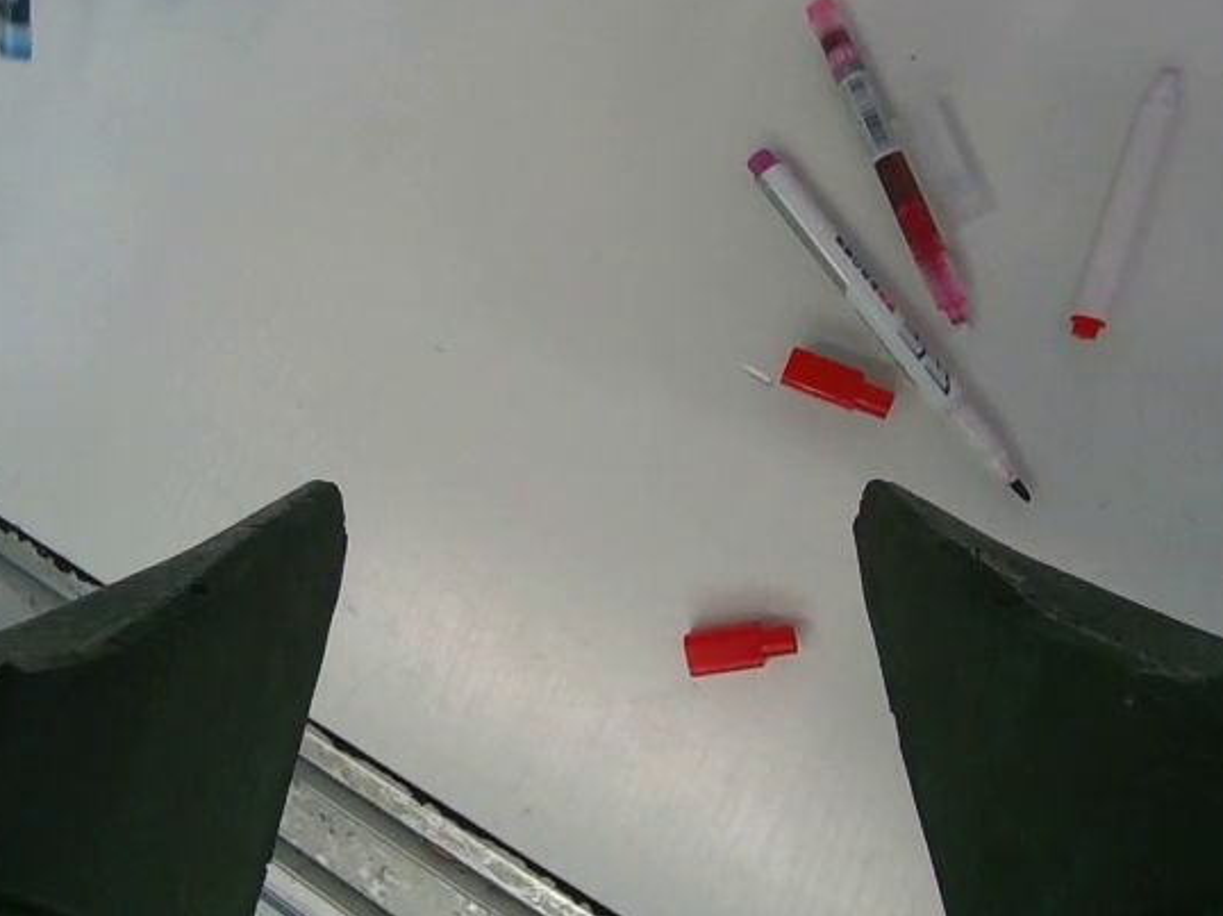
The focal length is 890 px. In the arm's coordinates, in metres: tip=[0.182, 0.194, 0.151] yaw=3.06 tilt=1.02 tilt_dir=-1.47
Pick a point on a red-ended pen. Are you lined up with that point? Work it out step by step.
Red-ended pen: at (912, 214)
Going straight down, the gripper lands at: (728, 484)
Gap right in the image ≈ 0.060 m
Gap up in the image ≈ 0.082 m
Image right, in the arm's axes = (cos(yaw), sin(yaw)) = (cos(3.06), sin(3.06)) = (-0.997, 0.082)
Image up, in the arm's axes = (-sin(yaw), cos(yaw)) = (-0.082, -0.997)
Move = gap right × image right + gap up × image up = 0.060 × (-0.997, 0.082) + 0.082 × (-0.082, -0.997) = (-0.067, -0.077) m
New position = tip + move = (0.182, 0.194) + (-0.067, -0.077) = (0.115, 0.117) m
Length of the move = √((-0.067)² + (-0.077)²) = 0.102 m
Lined up (within 0.02 m)? 0.102 ≥ 0.02, so no
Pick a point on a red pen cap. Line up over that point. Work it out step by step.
Red pen cap: at (721, 651)
Going straight down, the gripper lands at: (728, 484)
Gap right in the image ≈ -0.001 m
Gap up in the image ≈ -0.051 m
Image right, in the arm's axes = (cos(yaw), sin(yaw)) = (cos(3.06), sin(3.06)) = (-0.997, 0.082)
Image up, in the arm's axes = (-sin(yaw), cos(yaw)) = (-0.082, -0.997)
Move = gap right × image right + gap up × image up = -0.001 × (-0.997, 0.082) + (-0.051) × (-0.082, -0.997) = (0.005, 0.051) m
New position = tip + move = (0.182, 0.194) + (0.005, 0.051) = (0.187, 0.245) m
Length of the move = √(0.005² + 0.051²) = 0.051 m
Lined up to begin with (within 0.02 m)? 0.051 ≥ 0.02, so no
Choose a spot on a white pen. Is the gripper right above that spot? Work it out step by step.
White pen: at (776, 180)
Going straight down, the gripper lands at: (728, 484)
Gap right in the image ≈ 0.018 m
Gap up in the image ≈ 0.097 m
Image right, in the arm's axes = (cos(yaw), sin(yaw)) = (cos(3.06), sin(3.06)) = (-0.997, 0.082)
Image up, in the arm's axes = (-sin(yaw), cos(yaw)) = (-0.082, -0.997)
Move = gap right × image right + gap up × image up = 0.018 × (-0.997, 0.082) + 0.097 × (-0.082, -0.997) = (-0.026, -0.095) m
New position = tip + move = (0.182, 0.194) + (-0.026, -0.095) = (0.156, 0.099) m
Length of the move = √((-0.026)² + (-0.095)²) = 0.098 m
Lined up (within 0.02 m)? 0.098 ≥ 0.02, so no
